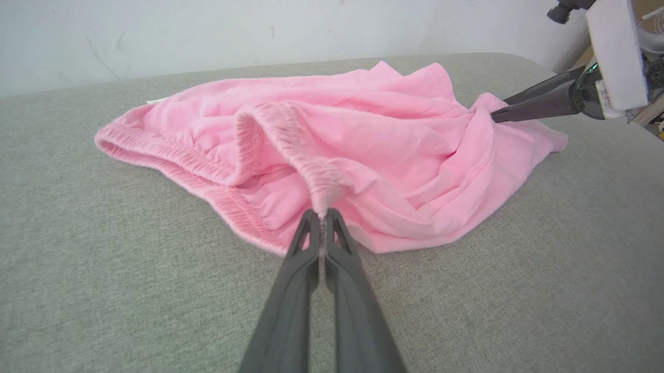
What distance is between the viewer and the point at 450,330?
0.474 feet

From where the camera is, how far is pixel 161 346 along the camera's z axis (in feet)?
0.389

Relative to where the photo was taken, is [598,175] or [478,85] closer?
[598,175]

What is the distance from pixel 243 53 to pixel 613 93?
474mm

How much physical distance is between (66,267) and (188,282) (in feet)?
0.226

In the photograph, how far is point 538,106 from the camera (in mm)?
220

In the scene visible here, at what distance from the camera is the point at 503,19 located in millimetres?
617

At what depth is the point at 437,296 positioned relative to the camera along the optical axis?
0.508 feet

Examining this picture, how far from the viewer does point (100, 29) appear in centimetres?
34.1

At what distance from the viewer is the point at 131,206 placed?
0.163 meters

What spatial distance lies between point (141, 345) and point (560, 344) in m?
0.232

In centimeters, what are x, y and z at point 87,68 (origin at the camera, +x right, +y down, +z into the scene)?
(-36.4, -17.0, 36.7)

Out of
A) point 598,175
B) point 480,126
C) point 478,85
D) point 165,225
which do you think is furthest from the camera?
point 478,85

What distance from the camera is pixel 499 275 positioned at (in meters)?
0.170

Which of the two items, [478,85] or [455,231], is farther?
[478,85]

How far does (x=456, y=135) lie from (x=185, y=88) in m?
0.275

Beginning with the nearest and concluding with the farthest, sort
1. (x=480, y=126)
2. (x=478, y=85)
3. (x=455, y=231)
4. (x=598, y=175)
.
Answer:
(x=455, y=231), (x=480, y=126), (x=598, y=175), (x=478, y=85)

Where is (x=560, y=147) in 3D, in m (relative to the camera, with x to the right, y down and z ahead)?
(0.243, -0.035, 0.262)

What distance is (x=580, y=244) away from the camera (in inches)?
7.77

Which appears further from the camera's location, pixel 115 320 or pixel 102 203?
pixel 102 203

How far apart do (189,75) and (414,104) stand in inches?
10.23

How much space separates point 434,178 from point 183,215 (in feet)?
0.575

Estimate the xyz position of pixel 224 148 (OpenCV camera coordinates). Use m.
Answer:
(-0.073, -0.022, 0.177)
